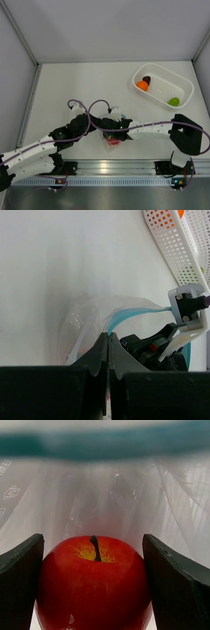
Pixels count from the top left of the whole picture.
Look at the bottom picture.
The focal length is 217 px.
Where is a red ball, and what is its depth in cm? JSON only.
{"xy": [94, 590], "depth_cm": 10.5}
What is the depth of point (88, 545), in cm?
13.6
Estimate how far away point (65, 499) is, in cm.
17.3
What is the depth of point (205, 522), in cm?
16.5
